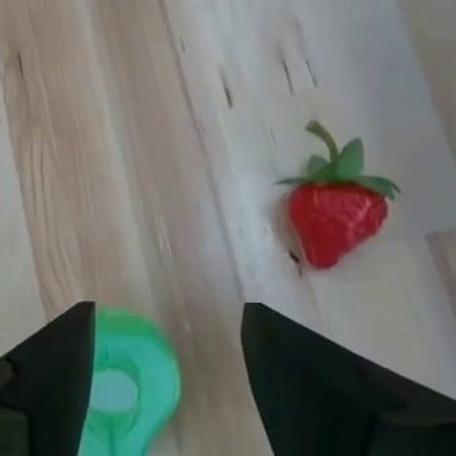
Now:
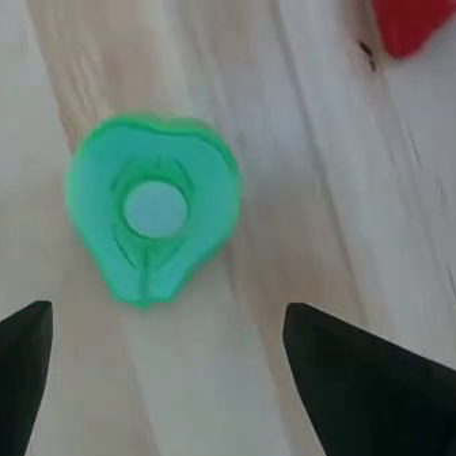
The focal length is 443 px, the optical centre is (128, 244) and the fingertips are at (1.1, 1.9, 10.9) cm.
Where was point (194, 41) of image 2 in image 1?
[156, 243]
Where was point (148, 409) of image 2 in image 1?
out of view
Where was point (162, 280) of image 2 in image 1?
[127, 448]
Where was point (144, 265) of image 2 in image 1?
[110, 438]
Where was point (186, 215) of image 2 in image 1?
[139, 397]
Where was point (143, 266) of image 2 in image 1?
[109, 440]
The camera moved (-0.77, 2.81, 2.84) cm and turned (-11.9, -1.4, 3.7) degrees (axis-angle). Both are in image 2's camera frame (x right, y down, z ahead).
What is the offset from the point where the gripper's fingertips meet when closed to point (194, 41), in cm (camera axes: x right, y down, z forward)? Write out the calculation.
In image 1: (156, 243)
Lens distortion: small
Corrected for the turn = (156, 243) rotated by (11.9, 1.4, -3.7) degrees = (165, 147)
Shift in y = 147 - 41 = 106 px
Pixels from centre = 147 - 244 = -97 px
Depth = (focal length · move down - pixels from centre · move ahead) / shift = (443 · 2.81 - (-97) · 2.84) / 106 = (1244.83 - (-275.48)) / 106 = 1520.31 / 106 = 14.3 cm
Right of the camera = (x - centre x) · depth / focal length = (194 - 128) · 14.3 / 443 = 2.1 cm
Down from the camera = (y - centre y) · depth / focal length = (41 - 244) · 14.3 / 443 = -6.6 cm
Offset = (right, down, depth) - fingertips = (2.1, -6.6, 14.3) - (1.1, 1.9, 10.9) = (1.0, -8.5, 3.4) cm
Between the fingers? no
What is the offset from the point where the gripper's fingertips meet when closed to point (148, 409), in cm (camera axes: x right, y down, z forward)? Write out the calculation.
In image 1: out of view, so can't triangulate
Estimated depth ≈ 15.2 cm
Right of the camera = (x - centre x) · depth / focal length = (148 - 128) · 15.2 / 443 = 0.7 cm
Down from the camera = (y - centre y) · depth / focal length = (409 - 244) · 15.2 / 443 = 5.7 cm
Offset = (right, down, depth) - fingertips = (0.7, 5.7, 15.2) - (1.1, 1.9, 10.9) = (-0.4, 3.8, 4.3) cm
Between the fingers? no
